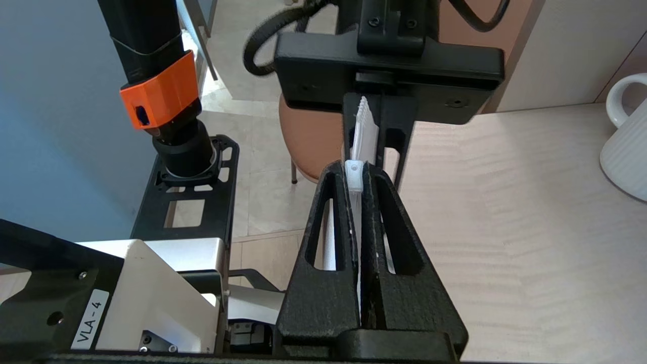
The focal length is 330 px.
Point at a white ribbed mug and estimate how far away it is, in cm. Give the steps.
Pixel: (626, 151)
Opposite edges: (622, 78), (622, 191)
Apparent size = 191 - 78 = 113 px
Actual size: about 11.9 cm
Depth = focal length * actual size / apparent size = 330 * 11.9 / 113 = 34.8 cm
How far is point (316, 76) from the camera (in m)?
0.174
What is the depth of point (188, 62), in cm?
47.1
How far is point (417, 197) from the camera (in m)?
0.341
